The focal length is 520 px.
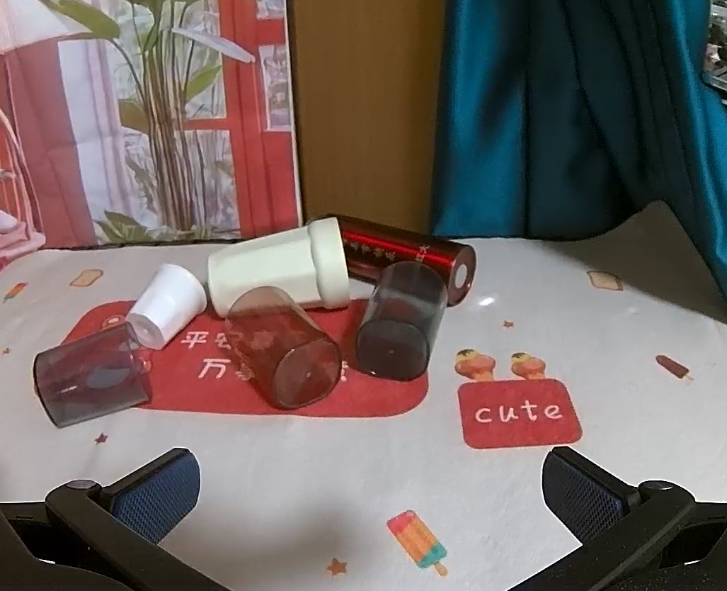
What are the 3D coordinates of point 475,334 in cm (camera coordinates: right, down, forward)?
(10.5, 3.7, 48.9)

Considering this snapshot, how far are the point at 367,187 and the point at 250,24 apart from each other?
328mm

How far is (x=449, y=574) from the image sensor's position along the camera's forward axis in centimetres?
27.9

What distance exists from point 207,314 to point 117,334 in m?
0.146

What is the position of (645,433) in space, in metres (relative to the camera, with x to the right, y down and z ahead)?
(0.222, 0.106, 0.362)

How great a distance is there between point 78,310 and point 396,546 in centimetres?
46.1

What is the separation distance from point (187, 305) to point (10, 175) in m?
0.605

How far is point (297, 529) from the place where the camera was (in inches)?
12.28

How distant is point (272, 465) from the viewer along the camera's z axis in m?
0.361

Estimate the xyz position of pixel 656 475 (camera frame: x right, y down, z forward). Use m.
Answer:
(0.214, 0.128, 0.325)

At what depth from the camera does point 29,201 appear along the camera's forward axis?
824 millimetres

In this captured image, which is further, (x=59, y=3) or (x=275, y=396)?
(x=59, y=3)

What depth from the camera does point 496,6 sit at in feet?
1.681

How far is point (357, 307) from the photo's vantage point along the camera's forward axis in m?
0.542

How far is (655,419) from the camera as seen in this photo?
1.222 ft

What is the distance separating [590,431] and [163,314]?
38.5cm

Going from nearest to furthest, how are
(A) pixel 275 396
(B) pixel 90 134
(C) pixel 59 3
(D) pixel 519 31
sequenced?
(A) pixel 275 396, (D) pixel 519 31, (C) pixel 59 3, (B) pixel 90 134

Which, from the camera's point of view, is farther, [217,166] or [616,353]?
[217,166]

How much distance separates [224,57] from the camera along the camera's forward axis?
0.763 m

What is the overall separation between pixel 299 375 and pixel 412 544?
15.5 cm

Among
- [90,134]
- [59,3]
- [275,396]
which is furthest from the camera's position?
[90,134]

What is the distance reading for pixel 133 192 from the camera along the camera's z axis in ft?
2.792

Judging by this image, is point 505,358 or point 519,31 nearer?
point 505,358
